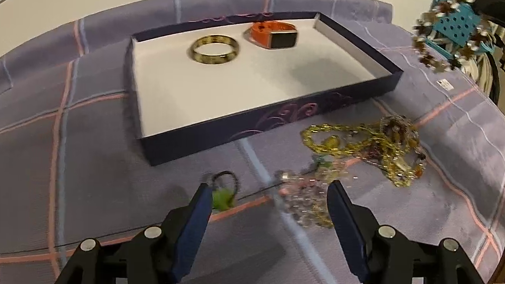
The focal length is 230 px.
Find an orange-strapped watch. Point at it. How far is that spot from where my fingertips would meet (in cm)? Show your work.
Where the fingertips would meet: pixel (267, 189), depth: about 13.1 cm
Orange-strapped watch: pixel (273, 36), depth: about 28.4 cm
Forward = object depth - fingertip depth = 28.4 - 13.1 = 15.3 cm
Right of the fingertips: about 0.7 cm
Down from the fingertips: about -15.4 cm
Straight-line distance = sqrt(forward^2 + right^2 + down^2) = sqrt(15.3^2 + 0.7^2 + (-15.4)^2) = 21.7 cm
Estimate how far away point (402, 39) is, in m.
0.43
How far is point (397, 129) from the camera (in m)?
0.22
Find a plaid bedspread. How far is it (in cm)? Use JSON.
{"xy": [77, 170], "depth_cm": 14.2}
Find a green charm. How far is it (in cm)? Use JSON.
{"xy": [222, 193], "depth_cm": 15.0}
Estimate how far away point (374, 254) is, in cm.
6.6
